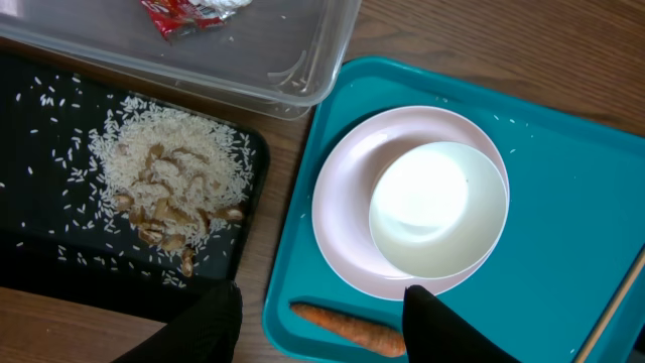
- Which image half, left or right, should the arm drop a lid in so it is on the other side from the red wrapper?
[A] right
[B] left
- A
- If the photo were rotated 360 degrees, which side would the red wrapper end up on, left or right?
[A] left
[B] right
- A
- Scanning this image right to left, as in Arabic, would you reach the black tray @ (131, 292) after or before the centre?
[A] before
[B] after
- B
